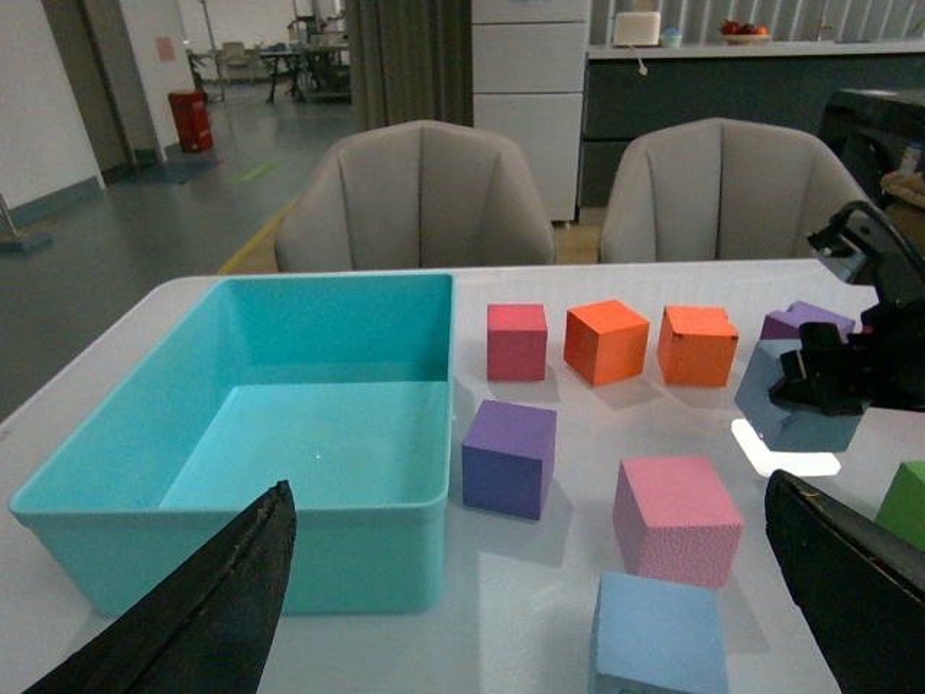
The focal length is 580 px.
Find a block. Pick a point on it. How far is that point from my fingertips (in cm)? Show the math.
Where the fingertips would meet: at (512, 477), depth ~ 10.2 cm
Block: at (509, 444), depth ~ 40.0 cm
Forward = object depth - fingertip depth = 40.0 - 10.2 = 29.8 cm
Right of the fingertips ~ 2.4 cm
Down from the fingertips ~ 4.0 cm
Distance = sqrt(forward**2 + right**2 + down**2) = sqrt(29.8**2 + 2.4**2 + 4.0**2) = 30.2 cm
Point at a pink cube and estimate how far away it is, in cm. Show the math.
Position in the image: (518, 333)
Edges: (517, 304), (517, 380)
Span in pixels = 380 - 304 = 76 px
Actual span ~ 7.8 cm
Depth = focal length * actual span / span in pixels = 580 * 7.8 / 76 = 59.5 cm
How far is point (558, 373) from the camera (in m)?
0.602
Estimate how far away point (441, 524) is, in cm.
31.9
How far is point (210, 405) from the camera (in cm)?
53.5
